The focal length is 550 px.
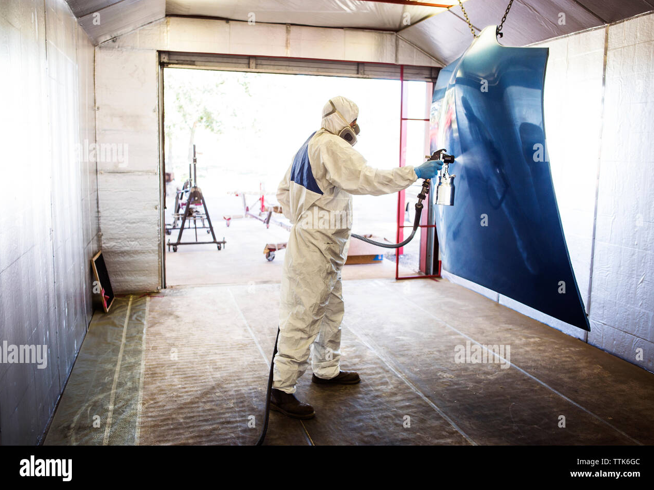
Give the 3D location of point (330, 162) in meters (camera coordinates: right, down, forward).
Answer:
(0.02, -0.42, 2.82)

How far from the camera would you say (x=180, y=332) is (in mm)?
4315

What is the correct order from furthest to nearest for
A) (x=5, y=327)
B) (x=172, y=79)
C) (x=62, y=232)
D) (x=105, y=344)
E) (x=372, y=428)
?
1. (x=172, y=79)
2. (x=105, y=344)
3. (x=62, y=232)
4. (x=372, y=428)
5. (x=5, y=327)

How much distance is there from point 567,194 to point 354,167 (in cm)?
231

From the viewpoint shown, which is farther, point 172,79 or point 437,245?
point 172,79

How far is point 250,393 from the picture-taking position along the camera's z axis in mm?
3210

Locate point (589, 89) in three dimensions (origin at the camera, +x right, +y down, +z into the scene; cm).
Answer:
(191, -113, 400)

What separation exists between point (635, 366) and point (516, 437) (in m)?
1.47

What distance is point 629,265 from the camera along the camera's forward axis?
12.2 feet

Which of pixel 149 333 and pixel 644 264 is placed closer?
pixel 644 264

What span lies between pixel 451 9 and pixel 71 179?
338 cm

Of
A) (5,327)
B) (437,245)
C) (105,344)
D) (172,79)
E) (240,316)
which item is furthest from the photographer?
(172,79)

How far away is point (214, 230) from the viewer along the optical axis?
33.0ft

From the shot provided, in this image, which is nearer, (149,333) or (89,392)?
(89,392)

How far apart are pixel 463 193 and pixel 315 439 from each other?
5.36ft

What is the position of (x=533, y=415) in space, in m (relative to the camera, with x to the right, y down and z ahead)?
(1.11, 0.91, 2.95)

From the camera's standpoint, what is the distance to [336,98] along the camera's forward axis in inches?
118

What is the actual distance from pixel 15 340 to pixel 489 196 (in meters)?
2.39

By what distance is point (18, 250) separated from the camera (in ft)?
7.53

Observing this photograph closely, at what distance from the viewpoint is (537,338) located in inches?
165

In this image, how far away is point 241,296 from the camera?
213 inches

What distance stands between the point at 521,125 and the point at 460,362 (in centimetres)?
170

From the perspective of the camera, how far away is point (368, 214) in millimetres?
11956
